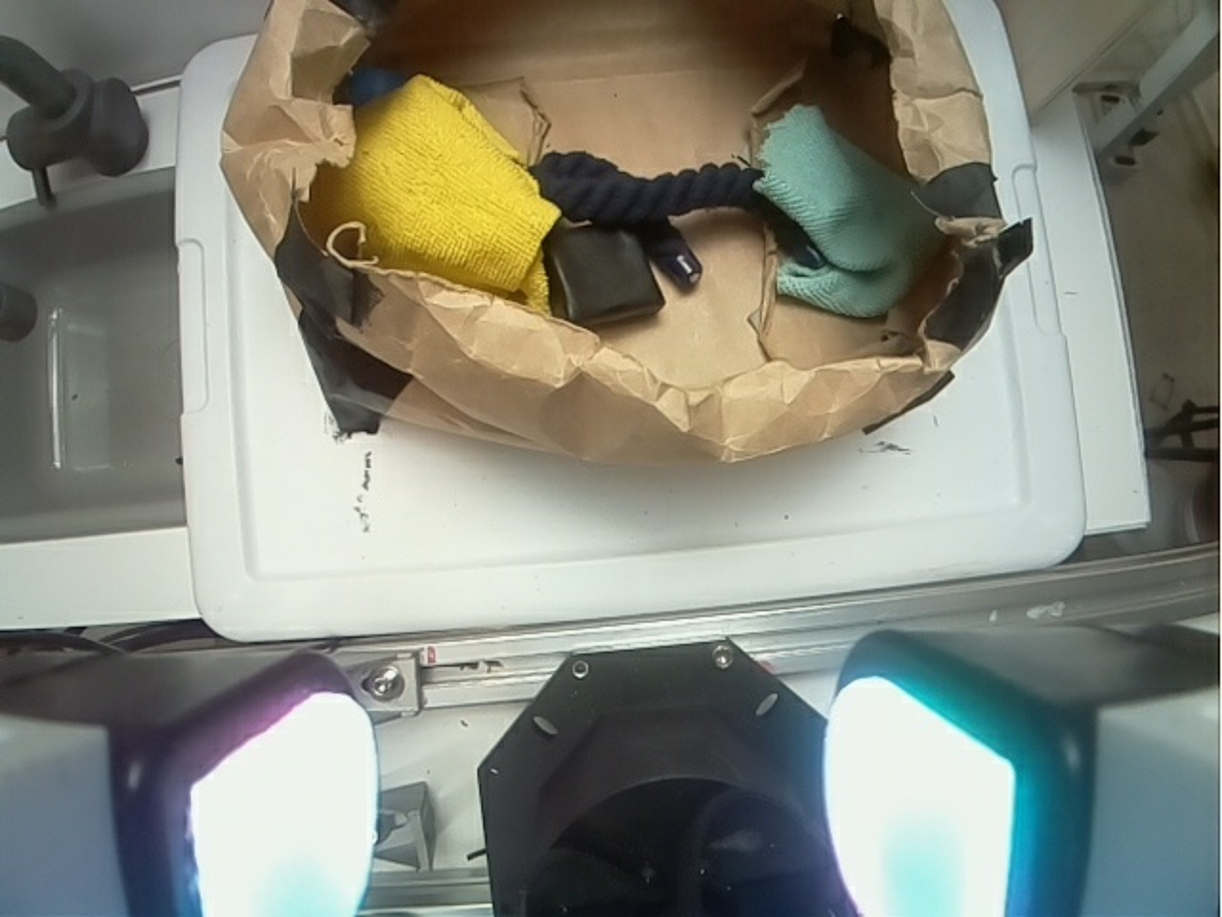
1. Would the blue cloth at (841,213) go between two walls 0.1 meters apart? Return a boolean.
True
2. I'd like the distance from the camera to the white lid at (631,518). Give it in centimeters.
27.4 centimeters
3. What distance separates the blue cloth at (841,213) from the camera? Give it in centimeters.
26.0 centimeters
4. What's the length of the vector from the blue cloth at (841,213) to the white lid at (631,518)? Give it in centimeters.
15.7 centimeters
